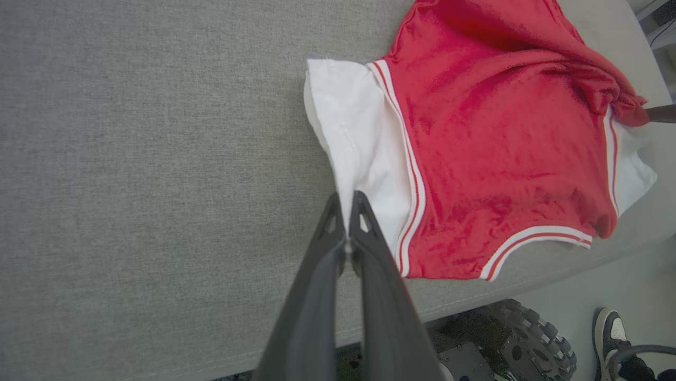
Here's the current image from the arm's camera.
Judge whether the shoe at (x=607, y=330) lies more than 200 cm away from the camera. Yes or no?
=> No.
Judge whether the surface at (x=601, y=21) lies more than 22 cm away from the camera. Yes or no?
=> Yes.
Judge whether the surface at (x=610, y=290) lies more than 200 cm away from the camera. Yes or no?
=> No.
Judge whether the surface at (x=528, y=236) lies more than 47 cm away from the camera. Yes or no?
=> No.
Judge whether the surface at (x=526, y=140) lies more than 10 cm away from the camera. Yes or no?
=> Yes.
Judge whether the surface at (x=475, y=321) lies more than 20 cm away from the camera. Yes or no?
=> Yes.
